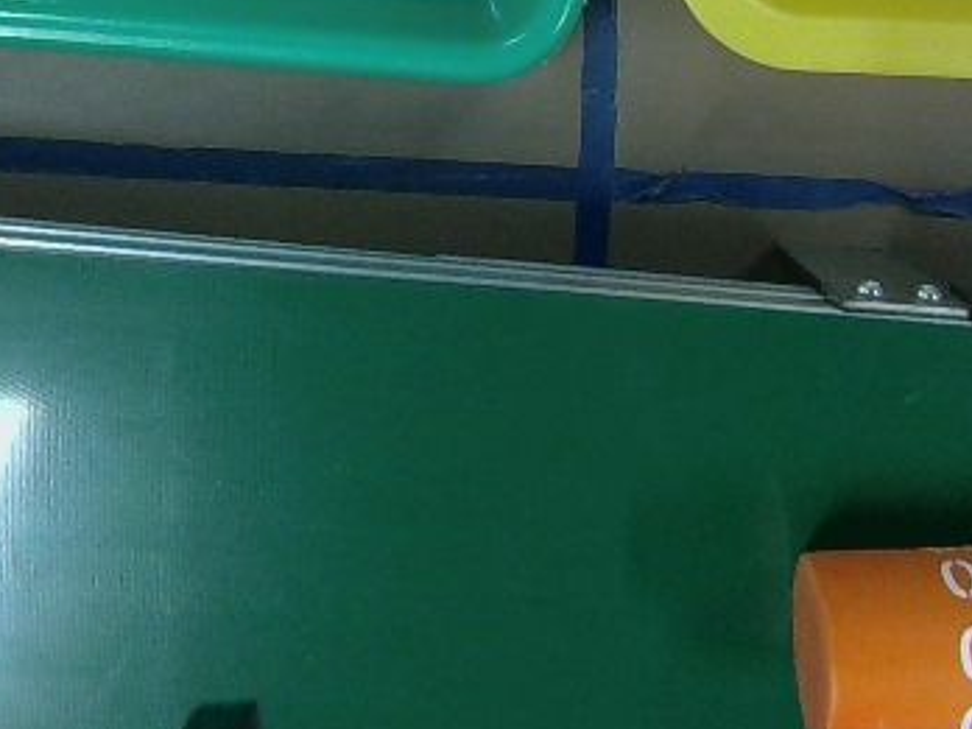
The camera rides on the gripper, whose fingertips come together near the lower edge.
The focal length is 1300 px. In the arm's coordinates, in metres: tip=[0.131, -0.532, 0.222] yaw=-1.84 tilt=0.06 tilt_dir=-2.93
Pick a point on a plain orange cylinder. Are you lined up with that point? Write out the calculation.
Plain orange cylinder: pixel (928, 649)
Spot straight below the gripper: (585, 390)
Offset right in the picture ≈ 0.071 m
Offset up in the picture ≈ -0.048 m
Picture right, in the arm's axes = (cos(yaw), sin(yaw)) = (cos(-1.84), sin(-1.84)) = (-0.266, -0.964)
Picture up, in the arm's axes = (-sin(yaw), cos(yaw)) = (0.964, -0.266)
Move = offset right * picture right + offset up * picture up = 0.071 * (-0.266, -0.964) + (-0.048) * (0.964, -0.266) = (-0.065, -0.056) m
Goal = tip + move = (0.131, -0.532) + (-0.065, -0.056) = (0.066, -0.588) m
Length of the move = sqrt((-0.065)^2 + (-0.056)^2) = 0.086 m
Lined up (within 0.02 m)? 0.086 >= 0.02, so no
